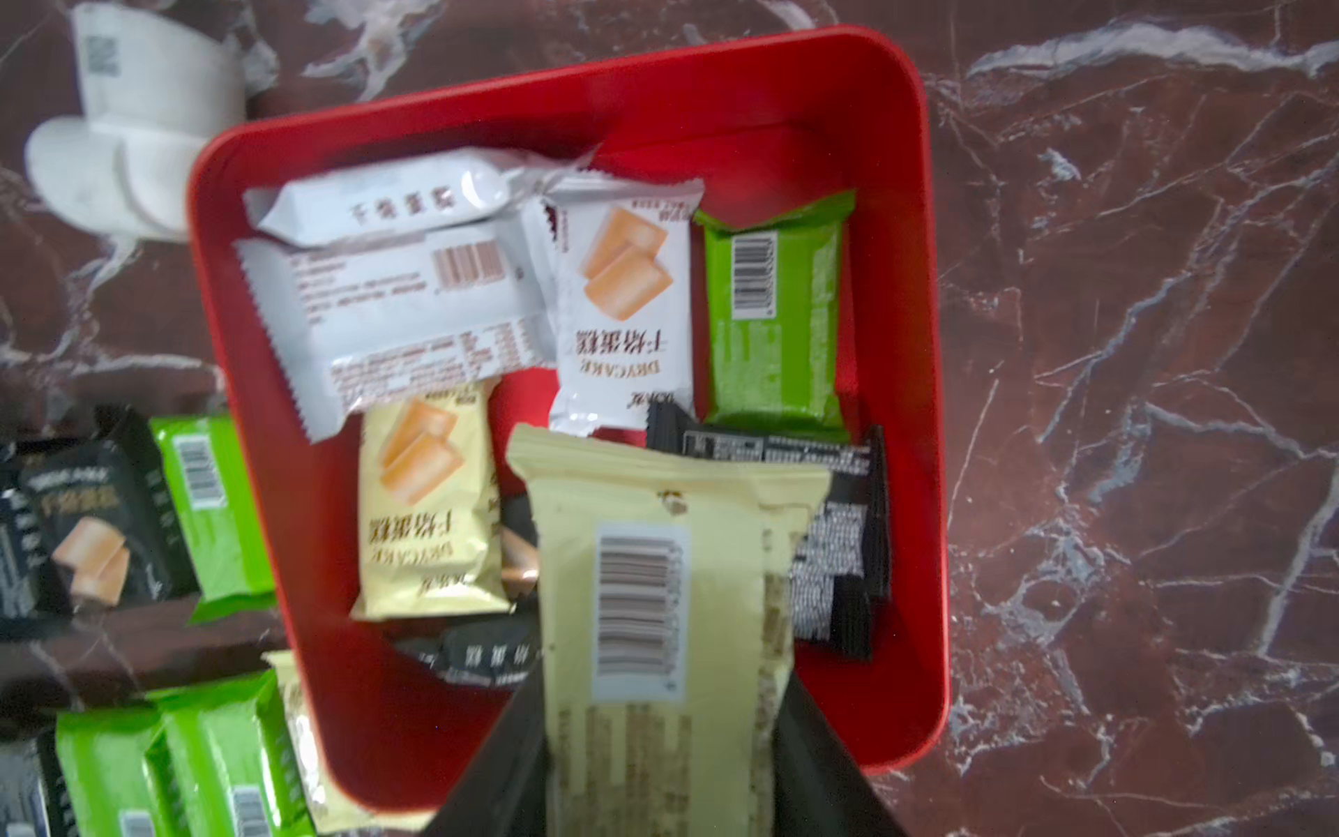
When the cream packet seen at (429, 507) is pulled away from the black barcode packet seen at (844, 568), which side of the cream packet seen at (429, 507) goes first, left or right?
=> Left.
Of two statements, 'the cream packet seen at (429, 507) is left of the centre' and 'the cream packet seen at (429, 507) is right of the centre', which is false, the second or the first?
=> The second.
